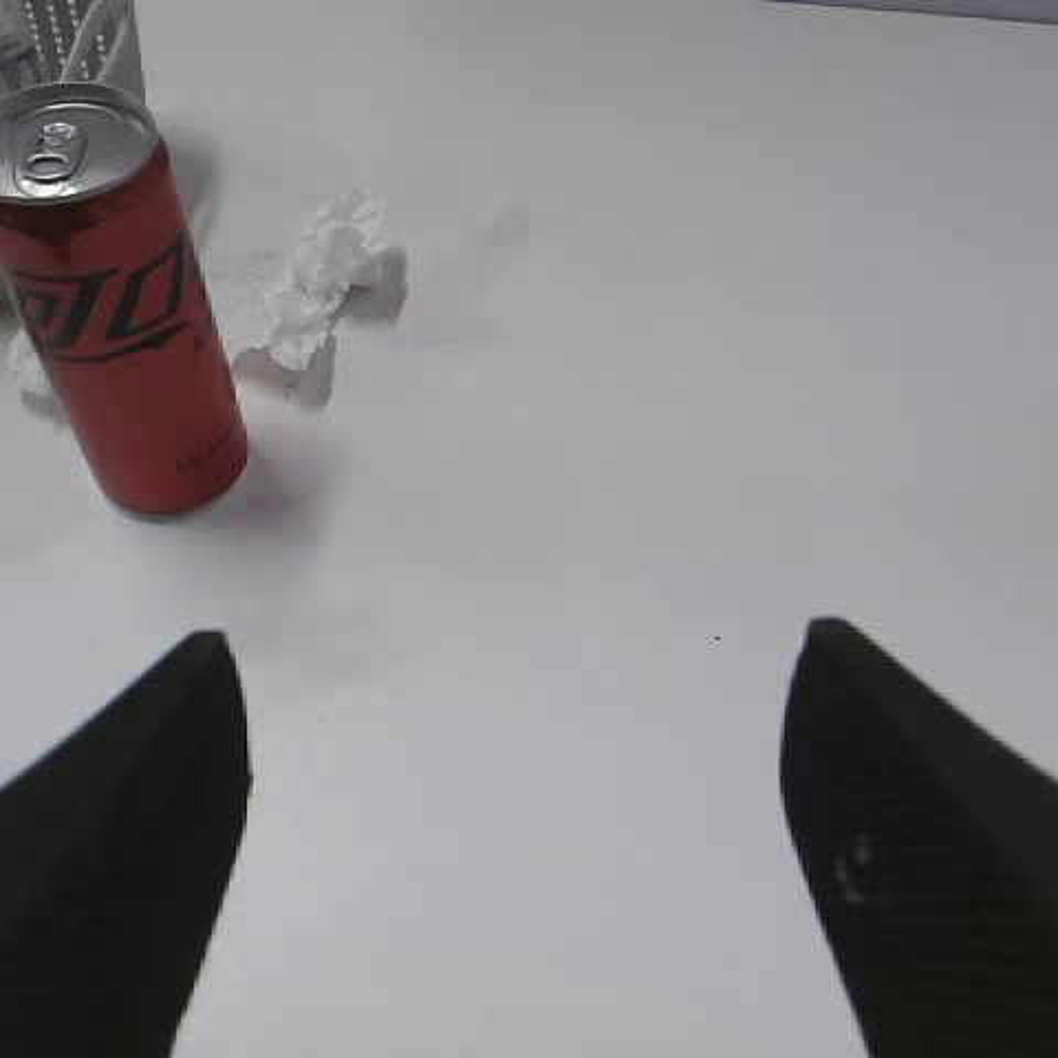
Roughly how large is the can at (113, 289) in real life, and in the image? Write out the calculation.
True span: about 14.1 cm
Endpoints: (33, 88), (199, 503)
Span in pixels = sqrt((199 - 33)^2 + (503 - 88)^2) = 447 px
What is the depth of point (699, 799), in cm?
32.6
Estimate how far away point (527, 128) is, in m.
0.540
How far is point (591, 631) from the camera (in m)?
0.361
